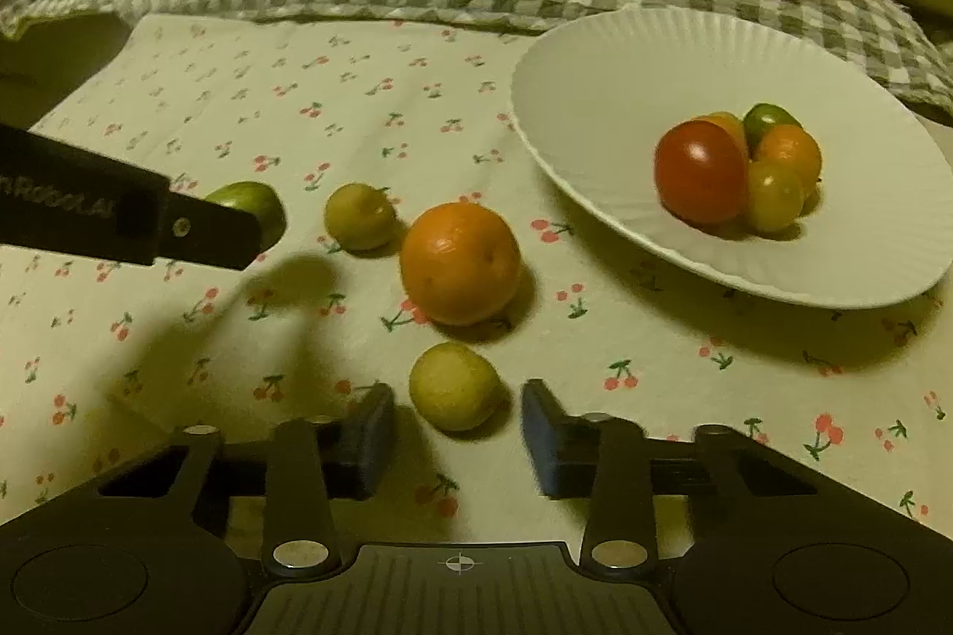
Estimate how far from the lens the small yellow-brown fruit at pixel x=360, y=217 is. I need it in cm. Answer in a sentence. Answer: Measured from the camera, the small yellow-brown fruit at pixel x=360, y=217 is 20.1 cm away.
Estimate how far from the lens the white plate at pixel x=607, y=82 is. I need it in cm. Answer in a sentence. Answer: Measured from the camera, the white plate at pixel x=607, y=82 is 24.8 cm away.
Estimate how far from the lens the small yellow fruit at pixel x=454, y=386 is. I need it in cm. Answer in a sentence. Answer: Measured from the camera, the small yellow fruit at pixel x=454, y=386 is 14.1 cm away.
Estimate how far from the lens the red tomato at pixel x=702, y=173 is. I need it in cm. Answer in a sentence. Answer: Measured from the camera, the red tomato at pixel x=702, y=173 is 17.1 cm away.
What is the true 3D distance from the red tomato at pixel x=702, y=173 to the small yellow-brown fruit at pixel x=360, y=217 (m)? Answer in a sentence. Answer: In the real scene, the red tomato at pixel x=702, y=173 and the small yellow-brown fruit at pixel x=360, y=217 are separated by 0.124 m, point to point.
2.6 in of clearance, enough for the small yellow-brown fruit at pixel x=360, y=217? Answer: Yes
